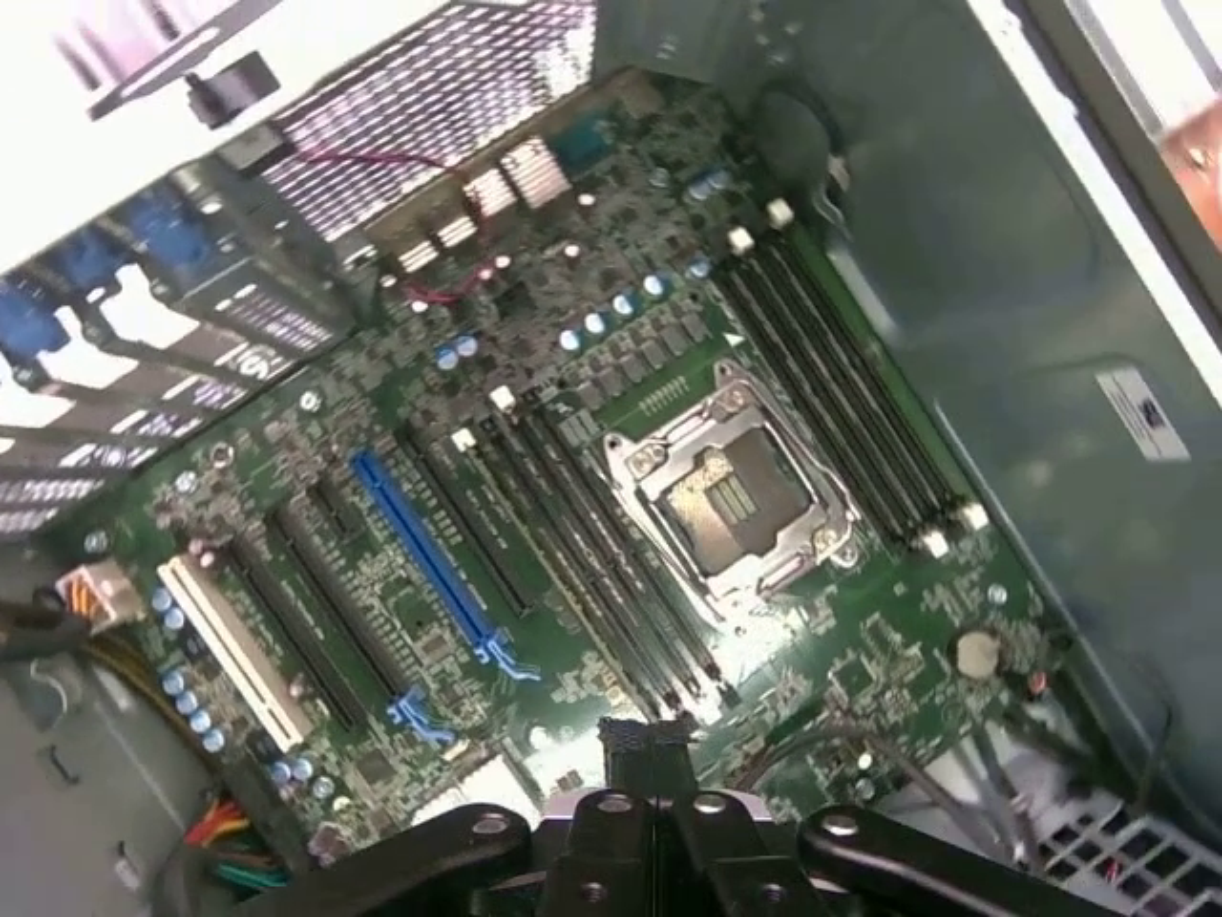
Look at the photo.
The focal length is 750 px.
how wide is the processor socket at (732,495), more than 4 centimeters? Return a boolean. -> true
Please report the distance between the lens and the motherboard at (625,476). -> About 31.3 centimeters.
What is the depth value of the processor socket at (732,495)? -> It's about 31.8 centimeters away.
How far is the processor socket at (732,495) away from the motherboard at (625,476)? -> Looks like 4.6 centimeters.
